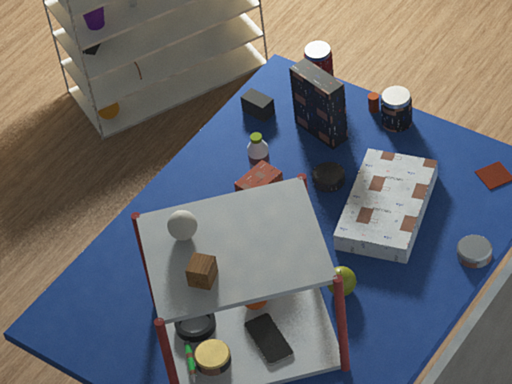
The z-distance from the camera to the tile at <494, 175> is 3.4m.
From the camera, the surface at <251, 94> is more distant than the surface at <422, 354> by 0.6m.
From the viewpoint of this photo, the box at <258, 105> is 3.6m away.
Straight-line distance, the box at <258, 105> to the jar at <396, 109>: 0.4m.
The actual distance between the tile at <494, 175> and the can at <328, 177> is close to 0.4m.
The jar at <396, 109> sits 3.5m from the camera.
